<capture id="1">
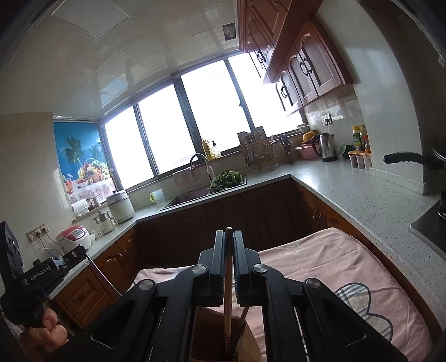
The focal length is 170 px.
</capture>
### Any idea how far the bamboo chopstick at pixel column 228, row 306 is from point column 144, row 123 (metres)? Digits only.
2.41

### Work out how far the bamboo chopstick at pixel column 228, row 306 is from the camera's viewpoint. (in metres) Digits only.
0.10

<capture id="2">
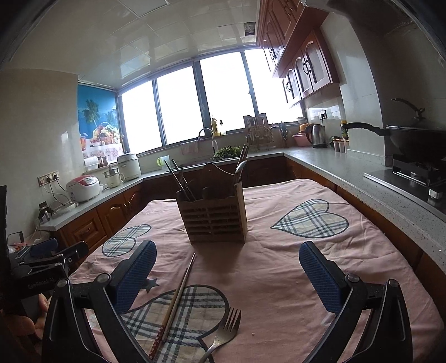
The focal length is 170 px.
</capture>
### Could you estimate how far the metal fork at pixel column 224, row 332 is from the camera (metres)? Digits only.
0.18

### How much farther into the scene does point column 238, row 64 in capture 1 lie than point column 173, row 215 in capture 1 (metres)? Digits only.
0.30

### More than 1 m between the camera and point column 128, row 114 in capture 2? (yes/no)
Yes

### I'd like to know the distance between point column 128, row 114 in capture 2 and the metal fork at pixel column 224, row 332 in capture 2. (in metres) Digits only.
2.93

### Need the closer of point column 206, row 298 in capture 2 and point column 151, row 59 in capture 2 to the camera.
point column 206, row 298 in capture 2

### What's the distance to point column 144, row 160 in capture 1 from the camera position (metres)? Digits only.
2.11

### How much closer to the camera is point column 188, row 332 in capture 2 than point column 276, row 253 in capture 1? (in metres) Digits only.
0.34

